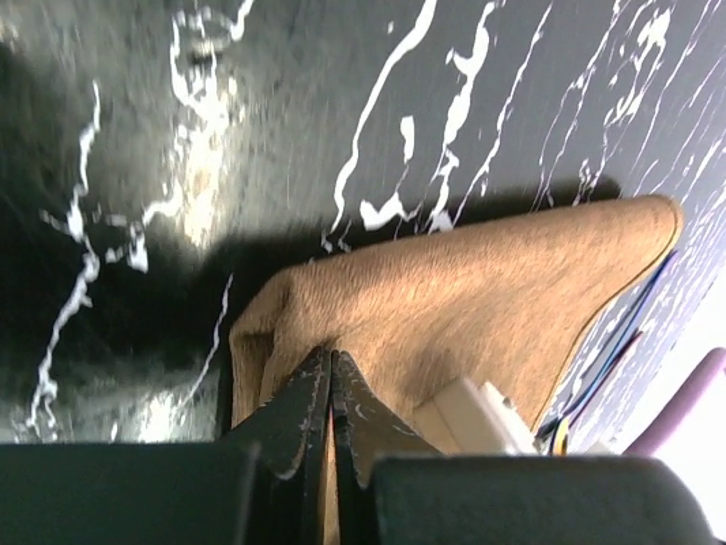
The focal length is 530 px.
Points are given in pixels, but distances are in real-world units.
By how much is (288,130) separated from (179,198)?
0.088 feet

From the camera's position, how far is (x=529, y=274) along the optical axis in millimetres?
195

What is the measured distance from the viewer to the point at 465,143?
0.516ft

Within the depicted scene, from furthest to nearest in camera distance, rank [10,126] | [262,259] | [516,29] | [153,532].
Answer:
[516,29]
[262,259]
[10,126]
[153,532]

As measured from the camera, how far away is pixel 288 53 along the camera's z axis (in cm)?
10.2

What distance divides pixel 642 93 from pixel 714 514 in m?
0.774

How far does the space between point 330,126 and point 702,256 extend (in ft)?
1.782

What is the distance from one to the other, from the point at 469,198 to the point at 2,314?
0.132 metres

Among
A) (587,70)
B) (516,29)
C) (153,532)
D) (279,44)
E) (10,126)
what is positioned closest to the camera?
(153,532)

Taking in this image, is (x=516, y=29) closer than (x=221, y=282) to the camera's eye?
No

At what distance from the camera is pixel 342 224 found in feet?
0.442

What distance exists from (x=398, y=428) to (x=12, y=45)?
8.0cm

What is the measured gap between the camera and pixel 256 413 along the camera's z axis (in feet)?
0.307

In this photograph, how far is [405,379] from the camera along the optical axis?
0.185 m

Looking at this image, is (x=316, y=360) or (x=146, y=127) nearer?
(x=146, y=127)

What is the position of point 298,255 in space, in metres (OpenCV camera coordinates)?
(-0.016, -0.004, 0.129)

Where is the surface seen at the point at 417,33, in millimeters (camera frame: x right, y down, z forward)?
(12, -54, 123)

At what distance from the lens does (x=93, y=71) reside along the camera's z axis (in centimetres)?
7.9

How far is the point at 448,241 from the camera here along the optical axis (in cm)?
15.8

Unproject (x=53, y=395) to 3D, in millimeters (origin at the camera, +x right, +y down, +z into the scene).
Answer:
(-59, 24, 98)

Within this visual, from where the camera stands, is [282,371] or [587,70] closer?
[282,371]

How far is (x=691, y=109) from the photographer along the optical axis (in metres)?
0.291

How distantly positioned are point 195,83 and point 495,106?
97 millimetres
